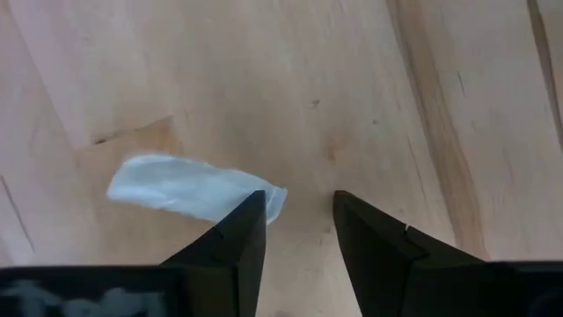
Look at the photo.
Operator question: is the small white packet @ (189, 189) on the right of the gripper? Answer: No.
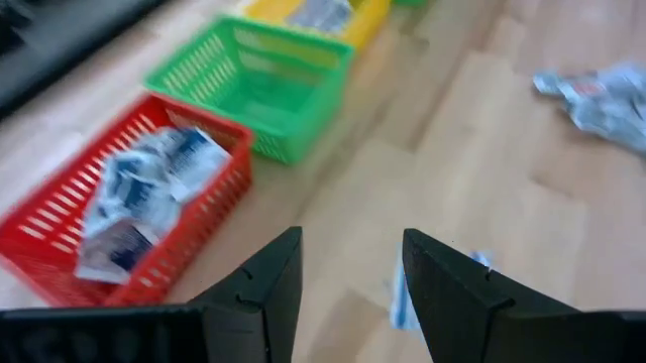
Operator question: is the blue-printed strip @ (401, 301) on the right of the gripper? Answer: Yes.
